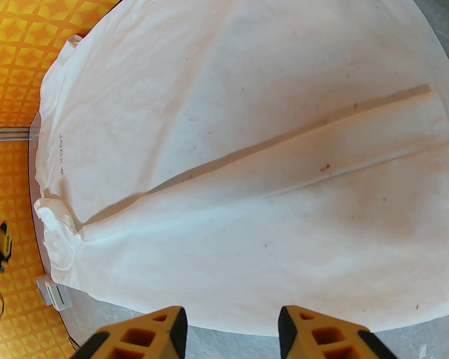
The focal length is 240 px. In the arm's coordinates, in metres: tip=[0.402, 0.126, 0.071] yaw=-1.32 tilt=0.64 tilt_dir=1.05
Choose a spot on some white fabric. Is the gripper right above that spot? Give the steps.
White fabric: pixel (170, 200)
Going straight down, the gripper lands at: (277, 263)
Error right in the image ~ -0.089 m
Error up in the image ~ 0.038 m
Image right, in the arm's axes = (cos(yaw), sin(yaw)) = (cos(-1.32), sin(-1.32)) = (0.248, -0.969)
Image up, in the arm's axes = (-sin(yaw), cos(yaw)) = (0.969, 0.248)
Move = error right * image right + error up * image up = -0.089 * (0.248, -0.969) + 0.038 * (0.969, 0.248) = (0.015, 0.096) m
Target = tip + move = (0.402, 0.126) + (0.015, 0.096) = (0.417, 0.222) m
Distance to move = sqrt(0.015**2 + 0.096**2) = 0.097 m
Lined up (within 0.02 m)? 0.097 >= 0.02, so no
